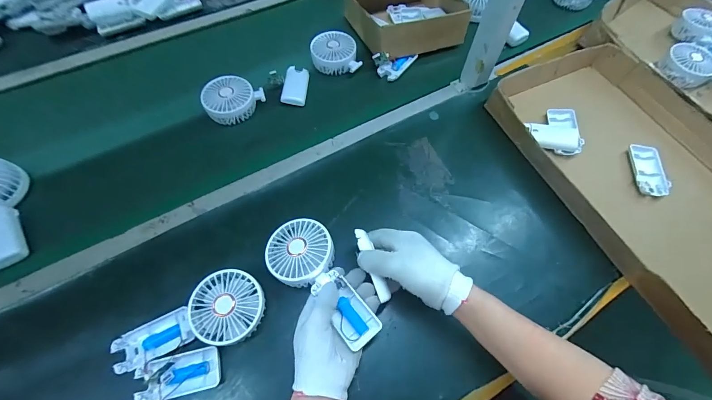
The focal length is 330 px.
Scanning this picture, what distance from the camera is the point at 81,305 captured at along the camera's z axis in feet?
1.450

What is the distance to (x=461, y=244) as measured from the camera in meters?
0.491

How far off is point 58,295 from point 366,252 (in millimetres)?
414

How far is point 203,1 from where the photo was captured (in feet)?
2.383

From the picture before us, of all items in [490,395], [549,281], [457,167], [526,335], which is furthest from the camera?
[457,167]

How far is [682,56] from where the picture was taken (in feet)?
2.040

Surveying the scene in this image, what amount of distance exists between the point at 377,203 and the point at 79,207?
48.0 cm

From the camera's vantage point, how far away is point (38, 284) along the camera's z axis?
44.9 centimetres

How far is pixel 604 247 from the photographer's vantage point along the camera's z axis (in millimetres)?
483

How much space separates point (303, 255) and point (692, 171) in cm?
66.3

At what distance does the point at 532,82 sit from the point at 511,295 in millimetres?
389

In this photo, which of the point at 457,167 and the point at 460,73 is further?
the point at 460,73

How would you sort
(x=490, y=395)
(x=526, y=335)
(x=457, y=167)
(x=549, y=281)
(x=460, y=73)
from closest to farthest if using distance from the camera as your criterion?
(x=526, y=335), (x=490, y=395), (x=549, y=281), (x=457, y=167), (x=460, y=73)

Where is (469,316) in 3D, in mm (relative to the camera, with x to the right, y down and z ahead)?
(129, 132, 376)

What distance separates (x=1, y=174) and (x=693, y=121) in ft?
3.657

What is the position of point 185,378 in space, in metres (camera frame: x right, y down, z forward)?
(-0.203, 0.212, 0.398)

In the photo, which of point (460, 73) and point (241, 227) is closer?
point (241, 227)

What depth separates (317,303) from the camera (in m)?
0.386

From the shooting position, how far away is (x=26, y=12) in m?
0.655

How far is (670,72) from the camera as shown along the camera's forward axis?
2.088 ft

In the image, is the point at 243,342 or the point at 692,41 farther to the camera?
the point at 692,41

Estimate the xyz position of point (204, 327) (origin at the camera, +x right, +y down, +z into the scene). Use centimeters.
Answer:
(-18.2, 15.4, 40.1)

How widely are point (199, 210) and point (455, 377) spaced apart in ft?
1.397
